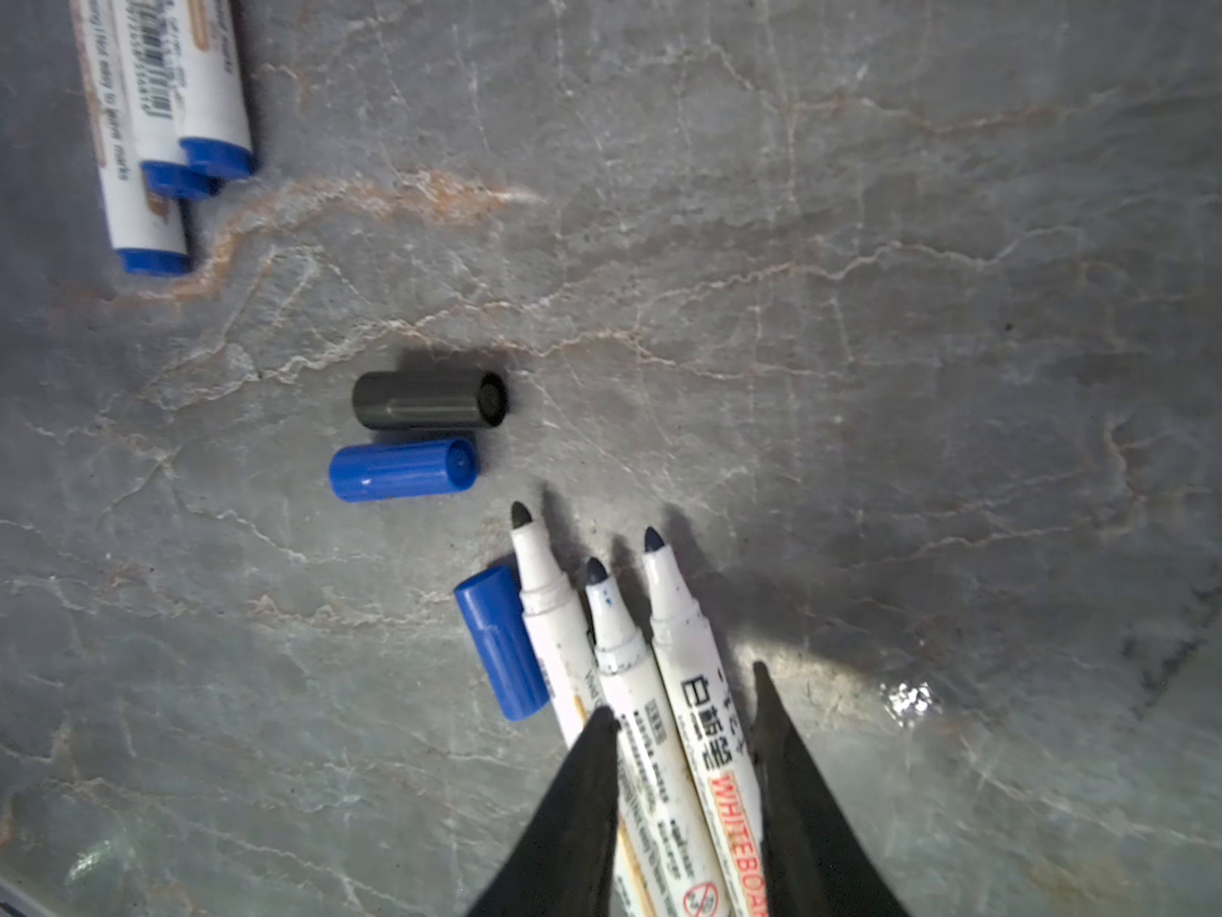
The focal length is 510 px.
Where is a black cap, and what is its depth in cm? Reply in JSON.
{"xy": [446, 399], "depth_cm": 11.7}
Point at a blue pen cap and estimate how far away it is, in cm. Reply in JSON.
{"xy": [171, 179], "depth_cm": 13.0}
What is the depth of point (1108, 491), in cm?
9.8
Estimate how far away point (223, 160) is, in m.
0.126
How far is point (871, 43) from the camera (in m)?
0.096
